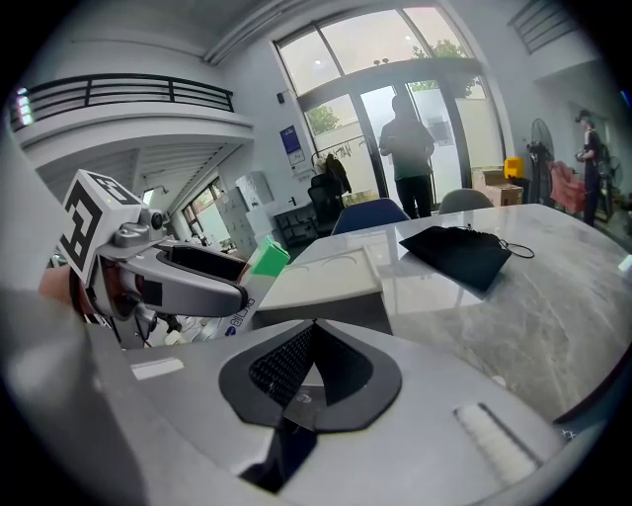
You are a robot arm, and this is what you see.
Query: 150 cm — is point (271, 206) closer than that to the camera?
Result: no
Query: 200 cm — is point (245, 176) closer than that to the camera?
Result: no
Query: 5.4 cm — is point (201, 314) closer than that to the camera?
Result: no
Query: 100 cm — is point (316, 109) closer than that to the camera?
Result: no
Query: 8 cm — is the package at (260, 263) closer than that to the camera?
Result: no
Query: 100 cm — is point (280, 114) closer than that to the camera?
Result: no
